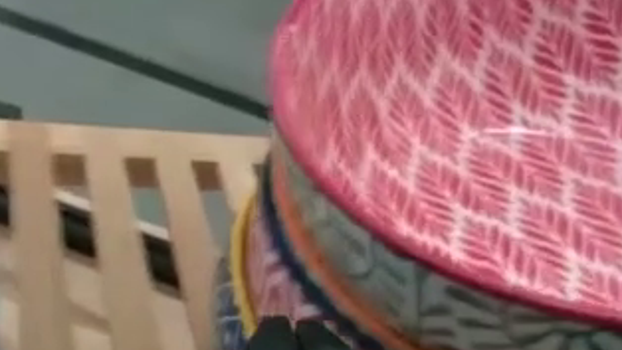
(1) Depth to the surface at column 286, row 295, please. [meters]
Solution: 0.132 m.
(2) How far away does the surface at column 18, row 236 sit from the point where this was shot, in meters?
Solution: 0.200 m.
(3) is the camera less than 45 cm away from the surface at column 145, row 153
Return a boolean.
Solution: True
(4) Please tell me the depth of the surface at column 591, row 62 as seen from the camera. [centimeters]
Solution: 19.1 cm.
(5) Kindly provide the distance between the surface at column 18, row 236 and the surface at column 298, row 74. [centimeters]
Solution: 11.5 cm.
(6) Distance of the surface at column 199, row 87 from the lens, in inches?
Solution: 83.1 in.
